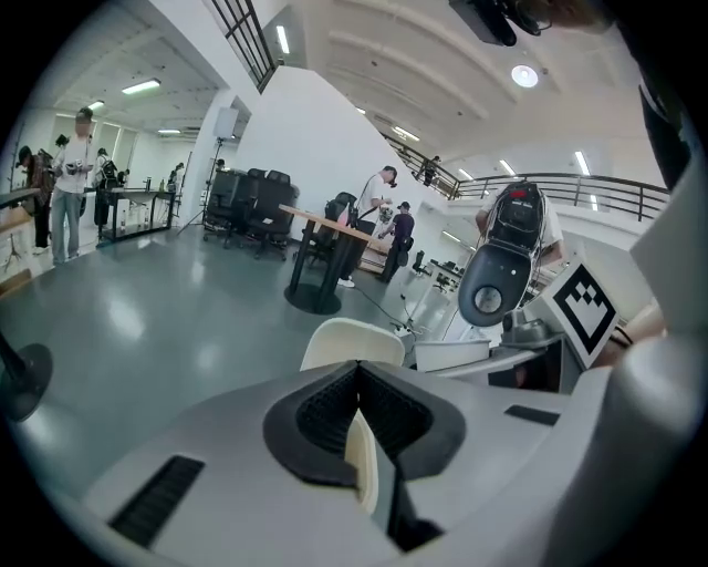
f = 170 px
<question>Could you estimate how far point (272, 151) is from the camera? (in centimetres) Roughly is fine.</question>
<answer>~232cm.</answer>
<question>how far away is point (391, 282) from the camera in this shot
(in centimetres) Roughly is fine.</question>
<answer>~318cm.</answer>
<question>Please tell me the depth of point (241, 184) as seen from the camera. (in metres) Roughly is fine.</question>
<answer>~1.96m.</answer>
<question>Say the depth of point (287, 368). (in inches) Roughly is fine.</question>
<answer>~31in.</answer>
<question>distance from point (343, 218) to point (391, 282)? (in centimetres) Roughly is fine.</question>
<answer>~202cm.</answer>
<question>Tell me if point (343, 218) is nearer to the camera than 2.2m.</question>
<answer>Yep.</answer>
